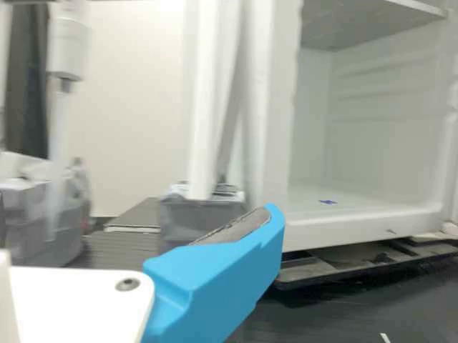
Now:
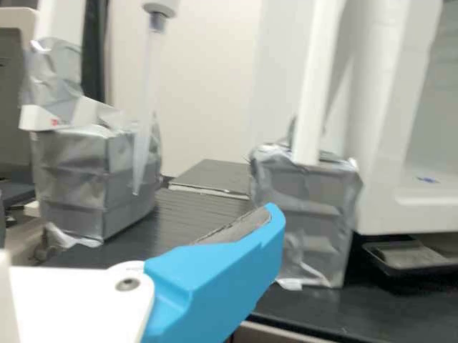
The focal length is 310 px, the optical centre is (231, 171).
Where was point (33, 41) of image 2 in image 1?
out of view
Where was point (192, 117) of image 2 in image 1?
[140, 157]
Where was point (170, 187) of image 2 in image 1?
[106, 229]
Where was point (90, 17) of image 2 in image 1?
[32, 68]
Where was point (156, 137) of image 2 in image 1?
[80, 183]
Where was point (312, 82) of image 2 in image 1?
[198, 131]
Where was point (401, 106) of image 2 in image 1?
[277, 145]
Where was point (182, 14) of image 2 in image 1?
[124, 63]
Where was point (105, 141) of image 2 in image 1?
[19, 193]
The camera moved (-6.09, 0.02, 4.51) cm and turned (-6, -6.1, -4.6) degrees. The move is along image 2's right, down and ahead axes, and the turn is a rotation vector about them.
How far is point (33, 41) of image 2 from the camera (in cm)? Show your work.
In image 1: out of view, so can't triangulate
Estimated depth ≈ 30.7 cm
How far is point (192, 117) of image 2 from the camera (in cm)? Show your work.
In image 1: (140, 157)
Lens distortion: small
Corrected for the turn = (140, 157) rotated by (6, 6.1, 4.6) degrees = (177, 119)
Disparity in x = 177 - 192 = -15 px
Pixels from centre = 177 - 231 = -54 px
Depth = (focal length × move right - pixels from centre × move ahead) / disparity = (310 × (-6.09) - (-54) × 4.51) / (-15) = (-1887.9 - (-243.54)) / (-15) = -1644.36 / (-15) = 109.6 cm
